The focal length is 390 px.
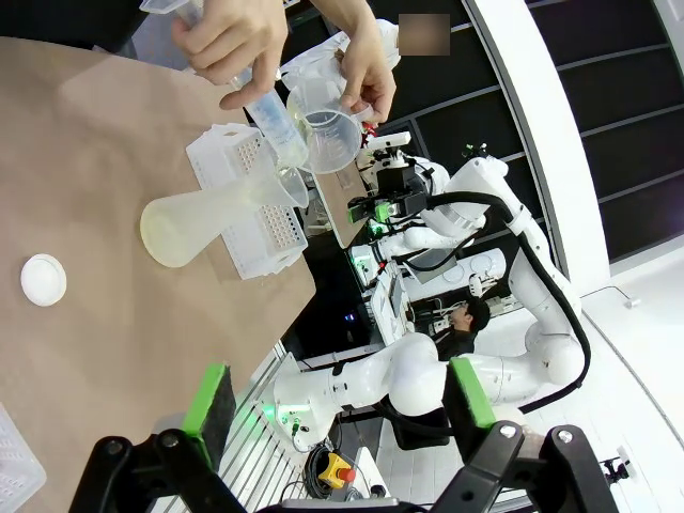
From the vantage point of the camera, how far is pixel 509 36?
11.453ft

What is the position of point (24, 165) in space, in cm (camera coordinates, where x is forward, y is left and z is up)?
(31.5, 35.0, 10.9)

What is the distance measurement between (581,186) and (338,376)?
4.170m

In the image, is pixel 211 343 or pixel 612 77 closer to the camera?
pixel 211 343

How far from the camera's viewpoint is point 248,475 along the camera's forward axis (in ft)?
2.311

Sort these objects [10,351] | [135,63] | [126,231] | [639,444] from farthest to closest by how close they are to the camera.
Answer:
[639,444]
[135,63]
[126,231]
[10,351]

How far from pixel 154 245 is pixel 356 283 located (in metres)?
1.464

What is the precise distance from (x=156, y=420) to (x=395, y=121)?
14.460 ft

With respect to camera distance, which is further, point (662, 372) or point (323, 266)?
point (662, 372)

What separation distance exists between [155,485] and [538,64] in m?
4.675

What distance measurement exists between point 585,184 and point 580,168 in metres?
0.191

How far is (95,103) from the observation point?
0.444 m

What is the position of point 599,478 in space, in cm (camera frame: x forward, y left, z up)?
(7.6, -7.0, -5.8)

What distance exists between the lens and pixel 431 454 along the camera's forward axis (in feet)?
9.178

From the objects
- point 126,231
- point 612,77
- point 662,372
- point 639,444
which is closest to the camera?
point 126,231

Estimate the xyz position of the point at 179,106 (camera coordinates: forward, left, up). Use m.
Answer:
(0.662, 0.313, 0.304)

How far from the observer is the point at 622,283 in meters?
3.636

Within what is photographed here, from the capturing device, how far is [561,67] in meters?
3.458

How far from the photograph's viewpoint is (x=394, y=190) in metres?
0.657

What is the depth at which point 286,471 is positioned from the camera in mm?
828

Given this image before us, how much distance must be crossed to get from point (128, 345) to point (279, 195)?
0.264 m

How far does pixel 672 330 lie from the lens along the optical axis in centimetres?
248.6

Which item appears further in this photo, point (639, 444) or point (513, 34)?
point (513, 34)
